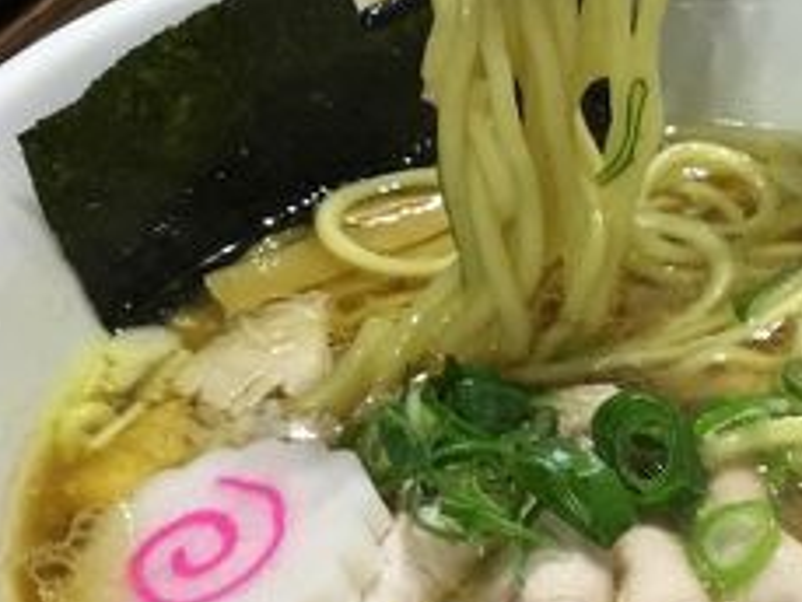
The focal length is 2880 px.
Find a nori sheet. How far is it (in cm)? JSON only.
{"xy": [225, 134], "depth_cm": 48.1}
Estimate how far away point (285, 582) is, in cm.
41.9
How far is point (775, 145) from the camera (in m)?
0.52
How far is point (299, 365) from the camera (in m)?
0.47
